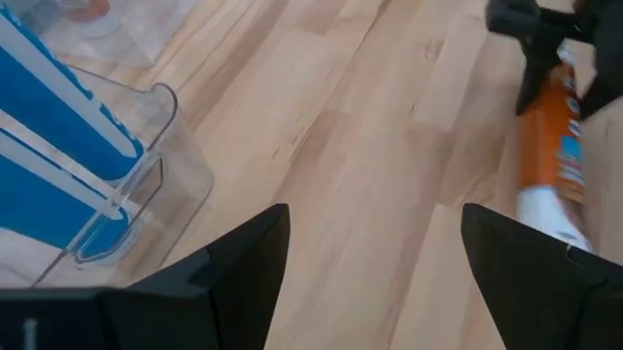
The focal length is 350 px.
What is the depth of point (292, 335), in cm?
26.3
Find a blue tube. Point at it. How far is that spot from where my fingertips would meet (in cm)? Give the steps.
Where the fingertips would meet: at (378, 222), depth ≈ 11.0 cm
Blue tube: at (46, 99), depth ≈ 22.6 cm
Forward = object depth - fingertip depth = 22.6 - 11.0 = 11.6 cm
Right of the fingertips ≈ -20.7 cm
Down from the fingertips ≈ -6.0 cm
Distance = sqrt(forward^2 + right^2 + down^2) = sqrt(11.6^2 + (-20.7)^2 + (-6.0)^2) = 24.5 cm
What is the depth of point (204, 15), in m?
0.453
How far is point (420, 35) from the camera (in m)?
0.428
